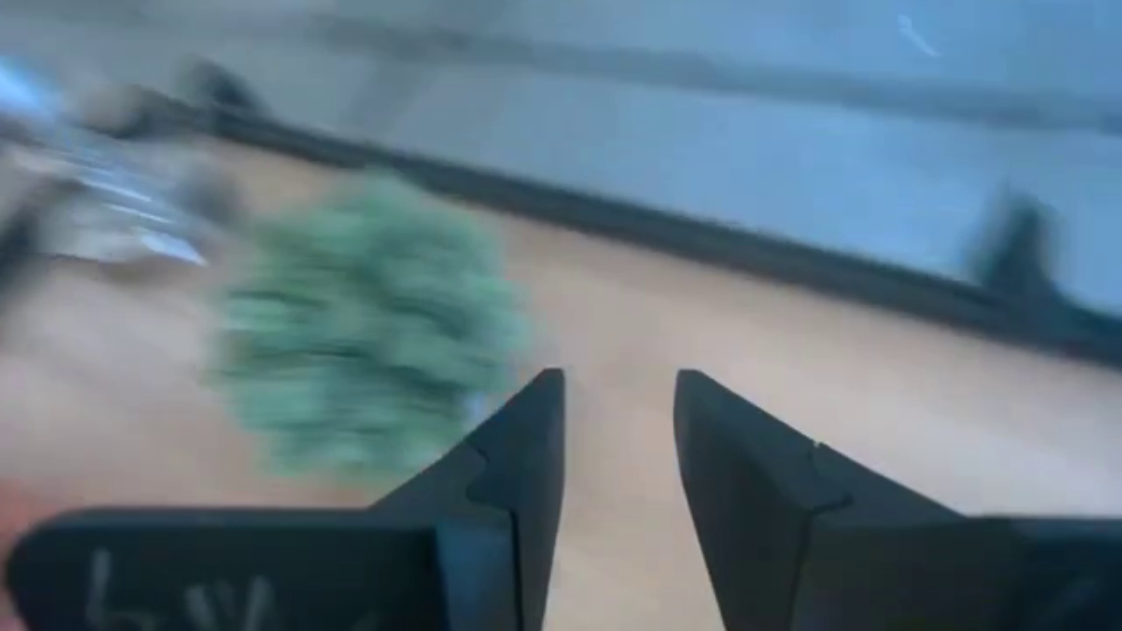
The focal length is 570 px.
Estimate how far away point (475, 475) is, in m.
0.07
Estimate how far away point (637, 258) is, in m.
0.38
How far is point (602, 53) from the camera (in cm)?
118.1
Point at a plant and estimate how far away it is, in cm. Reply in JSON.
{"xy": [372, 323], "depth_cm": 21.5}
